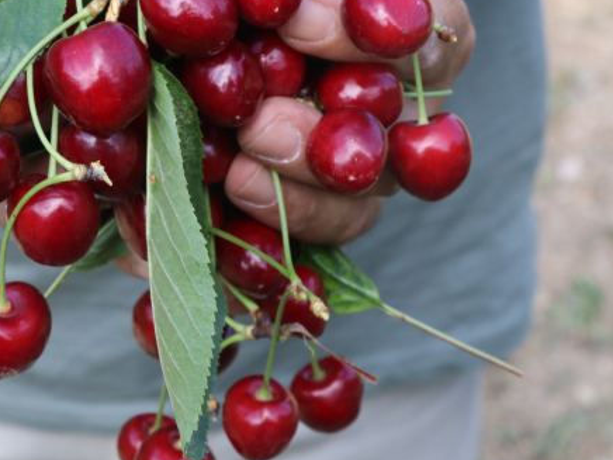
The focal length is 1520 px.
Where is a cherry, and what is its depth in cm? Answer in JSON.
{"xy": [100, 78], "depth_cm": 35.2}
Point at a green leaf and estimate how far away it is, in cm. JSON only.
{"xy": [182, 263], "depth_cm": 36.6}
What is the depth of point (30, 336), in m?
0.379
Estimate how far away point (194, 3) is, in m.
0.363
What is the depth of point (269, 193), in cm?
40.9
